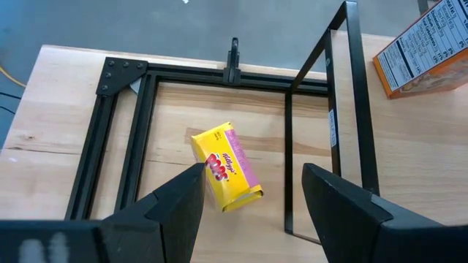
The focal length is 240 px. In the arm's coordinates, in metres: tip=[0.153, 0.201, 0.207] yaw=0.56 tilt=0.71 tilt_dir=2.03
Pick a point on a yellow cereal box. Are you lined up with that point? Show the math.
Yellow cereal box: at (232, 181)
Where the gripper would land if lowered straight down: (237, 195)
Offset right in the picture ~ -0.004 m
Offset up in the picture ~ 0.012 m
Picture right, in the arm's axes = (cos(yaw), sin(yaw)) = (cos(0.56), sin(0.56)) = (0.847, 0.531)
Picture up, in the arm's axes = (-sin(yaw), cos(yaw)) = (-0.531, 0.847)
Move = offset right * picture right + offset up * picture up = -0.004 * (0.847, 0.531) + 0.012 * (-0.531, 0.847) = (-0.010, 0.008) m
Target = tip + move = (0.153, 0.201) + (-0.010, 0.008) = (0.143, 0.209) m
Length of the move = sqrt((-0.010)**2 + 0.008**2) = 0.013 m
Lined up (within 0.02 m)? 0.013 < 0.02, so yes
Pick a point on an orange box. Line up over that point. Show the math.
Orange box: at (421, 63)
Where the gripper would land if lowered straight down: (237, 195)
Offset right in the picture ~ 0.131 m
Offset up in the picture ~ 0.090 m
Picture right, in the arm's axes = (cos(yaw), sin(yaw)) = (cos(0.56), sin(0.56)) = (0.847, 0.531)
Picture up, in the arm's axes = (-sin(yaw), cos(yaw)) = (-0.531, 0.847)
Move = offset right * picture right + offset up * picture up = 0.131 * (0.847, 0.531) + 0.090 * (-0.531, 0.847) = (0.063, 0.146) m
Target = tip + move = (0.153, 0.201) + (0.063, 0.146) = (0.216, 0.347) m
Length of the move = sqrt(0.063**2 + 0.146**2) = 0.159 m
Lined up to begin with (within 0.02 m)? 0.159 >= 0.02, so no
